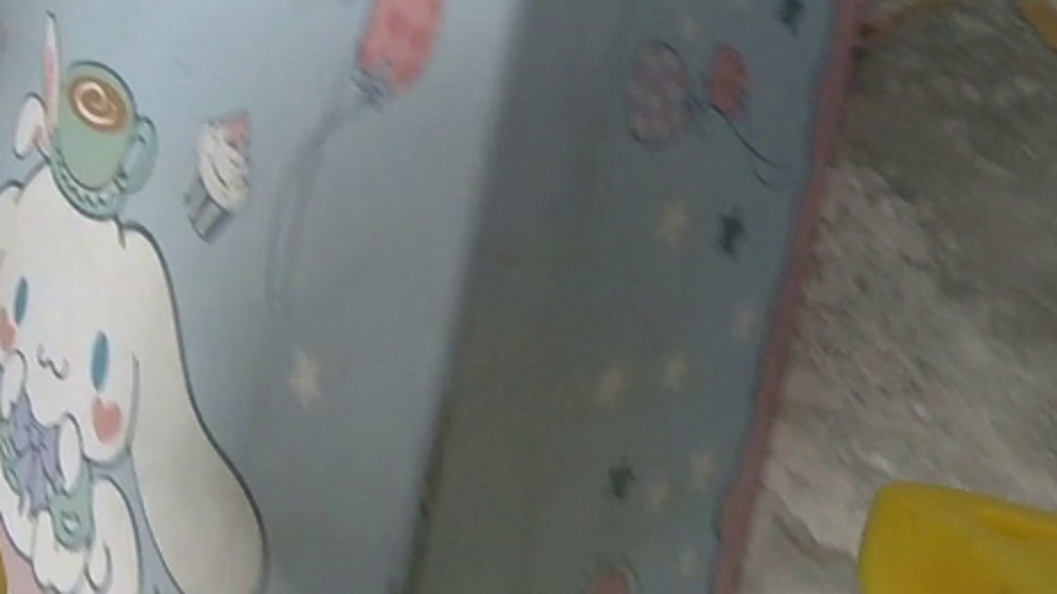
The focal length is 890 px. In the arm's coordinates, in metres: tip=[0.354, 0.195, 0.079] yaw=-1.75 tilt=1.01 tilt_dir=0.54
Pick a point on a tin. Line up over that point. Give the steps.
Tin: pixel (373, 220)
Going straight down, the gripper lands at: (430, 535)
Offset right in the image ≈ 0.007 m, ignoring height (the point only appears left of the landing spot because of the viewpoint)
Offset up in the image ≈ 0.031 m
Image right, in the arm's axes = (cos(yaw), sin(yaw)) = (cos(-1.75), sin(-1.75)) = (-0.178, -0.984)
Image up, in the arm's axes = (-sin(yaw), cos(yaw)) = (0.984, -0.178)
Move = offset right * image right + offset up * image up = 0.007 * (-0.178, -0.984) + 0.031 * (0.984, -0.178) = (0.029, -0.012) m
Target = tip + move = (0.354, 0.195) + (0.029, -0.012) = (0.383, 0.183) m
Length of the move = sqrt(0.029^2 + (-0.012)^2) = 0.031 m
Lined up before moving (within 0.02 m)? 0.031 >= 0.02, so no
